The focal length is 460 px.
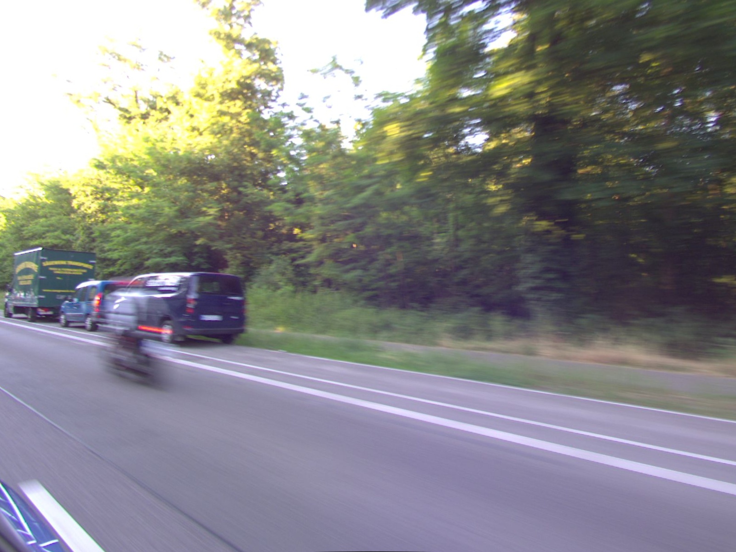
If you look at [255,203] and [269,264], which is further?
[255,203]

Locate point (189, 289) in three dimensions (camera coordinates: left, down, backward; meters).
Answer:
(4.54, 0.32, -11.79)

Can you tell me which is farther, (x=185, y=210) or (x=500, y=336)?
(x=185, y=210)

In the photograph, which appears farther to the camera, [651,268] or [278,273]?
[278,273]

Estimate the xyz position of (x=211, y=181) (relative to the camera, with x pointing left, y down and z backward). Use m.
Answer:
(10.25, -6.01, -30.33)

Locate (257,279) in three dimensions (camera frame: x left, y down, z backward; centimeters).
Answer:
(615, 22, -2568)

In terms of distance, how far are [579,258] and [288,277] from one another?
1374cm

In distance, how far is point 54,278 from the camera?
66.1 ft

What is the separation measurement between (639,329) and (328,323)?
392 inches

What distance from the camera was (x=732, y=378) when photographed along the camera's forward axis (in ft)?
27.6

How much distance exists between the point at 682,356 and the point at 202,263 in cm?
2517

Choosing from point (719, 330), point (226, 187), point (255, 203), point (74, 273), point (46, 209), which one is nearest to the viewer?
point (719, 330)

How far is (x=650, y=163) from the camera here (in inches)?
412

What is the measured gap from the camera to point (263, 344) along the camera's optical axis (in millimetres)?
13303

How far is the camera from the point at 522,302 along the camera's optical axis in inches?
832

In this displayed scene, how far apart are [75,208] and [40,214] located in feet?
12.0

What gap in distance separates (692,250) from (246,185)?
949 inches

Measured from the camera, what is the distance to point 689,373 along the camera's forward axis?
9.01 m

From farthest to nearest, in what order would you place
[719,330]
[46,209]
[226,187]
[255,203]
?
[46,209], [226,187], [255,203], [719,330]

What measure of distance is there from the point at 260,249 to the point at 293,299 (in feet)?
23.7

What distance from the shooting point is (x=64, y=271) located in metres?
20.4

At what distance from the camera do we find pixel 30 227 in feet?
153

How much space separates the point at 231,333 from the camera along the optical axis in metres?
12.5
